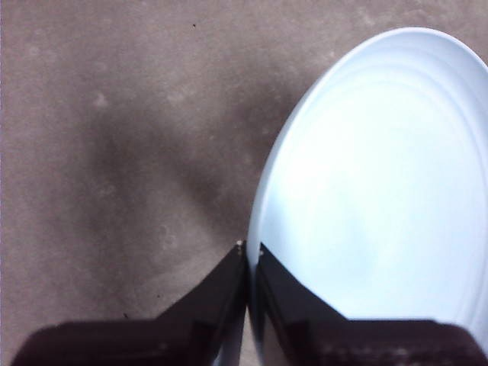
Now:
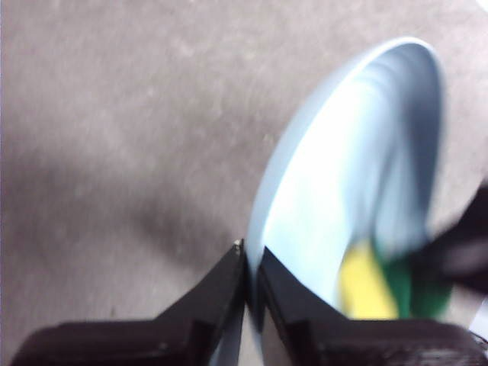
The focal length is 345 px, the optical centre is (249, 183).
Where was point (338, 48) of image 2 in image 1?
out of view
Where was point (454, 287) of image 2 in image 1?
out of view
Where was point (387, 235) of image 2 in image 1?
out of view
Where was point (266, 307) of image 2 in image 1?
on the gripper
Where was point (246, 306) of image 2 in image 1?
on the gripper
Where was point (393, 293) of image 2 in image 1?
out of view
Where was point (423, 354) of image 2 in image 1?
on the gripper
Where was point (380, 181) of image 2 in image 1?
out of view
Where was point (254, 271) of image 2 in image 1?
on the gripper
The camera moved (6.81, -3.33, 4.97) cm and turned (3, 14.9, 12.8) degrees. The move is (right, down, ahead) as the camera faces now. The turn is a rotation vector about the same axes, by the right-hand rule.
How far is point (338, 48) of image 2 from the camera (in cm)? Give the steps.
Match in image 1: out of view, so can't triangulate
Depth by eye ≈ 50.5 cm
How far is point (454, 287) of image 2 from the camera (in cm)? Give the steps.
Match in image 1: out of view, so can't triangulate
Depth by eye ≈ 18.7 cm
